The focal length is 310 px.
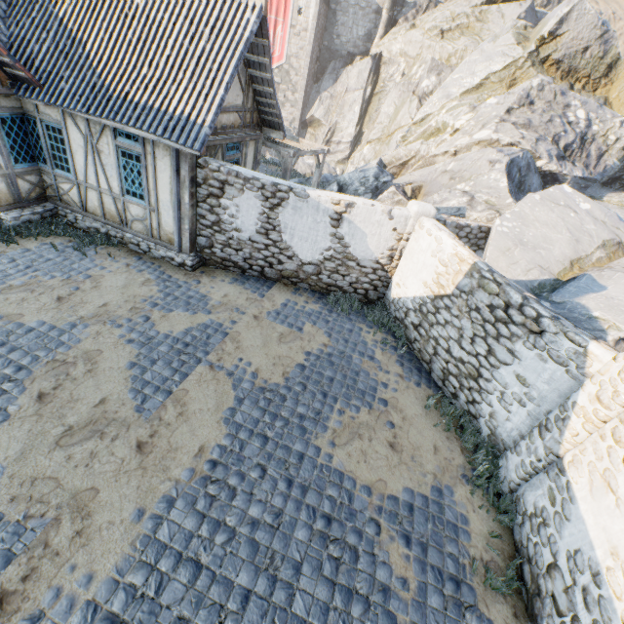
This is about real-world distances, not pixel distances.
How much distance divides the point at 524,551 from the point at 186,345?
7107 millimetres

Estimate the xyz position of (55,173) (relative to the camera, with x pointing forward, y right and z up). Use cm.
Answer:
(913, -752, 407)

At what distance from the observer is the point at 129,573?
3842 millimetres

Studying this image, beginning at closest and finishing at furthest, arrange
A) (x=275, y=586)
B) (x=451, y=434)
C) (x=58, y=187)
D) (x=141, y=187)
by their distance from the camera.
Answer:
(x=275, y=586), (x=451, y=434), (x=141, y=187), (x=58, y=187)

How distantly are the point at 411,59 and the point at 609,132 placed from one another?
837 inches

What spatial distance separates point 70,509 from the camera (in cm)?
421

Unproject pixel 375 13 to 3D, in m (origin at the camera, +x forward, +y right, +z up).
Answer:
(32.06, 6.56, 30.71)

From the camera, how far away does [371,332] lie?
8828 millimetres

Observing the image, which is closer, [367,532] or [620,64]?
[367,532]

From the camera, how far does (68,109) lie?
7.50 meters

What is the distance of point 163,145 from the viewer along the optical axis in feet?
25.0

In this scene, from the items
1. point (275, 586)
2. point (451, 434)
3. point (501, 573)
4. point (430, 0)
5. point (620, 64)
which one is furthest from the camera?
point (430, 0)

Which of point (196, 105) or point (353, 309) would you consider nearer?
point (196, 105)

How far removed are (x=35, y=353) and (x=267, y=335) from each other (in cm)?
455

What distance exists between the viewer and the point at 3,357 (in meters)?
5.74

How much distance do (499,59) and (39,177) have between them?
27148 mm

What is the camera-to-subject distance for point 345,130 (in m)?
33.6

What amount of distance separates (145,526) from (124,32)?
10413 millimetres

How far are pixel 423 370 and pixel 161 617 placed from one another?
6710mm

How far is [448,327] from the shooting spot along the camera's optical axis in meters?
7.45

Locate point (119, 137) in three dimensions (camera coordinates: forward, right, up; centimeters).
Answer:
(789, -487, 440)

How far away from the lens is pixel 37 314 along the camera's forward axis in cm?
670

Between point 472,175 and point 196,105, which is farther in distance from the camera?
point 472,175
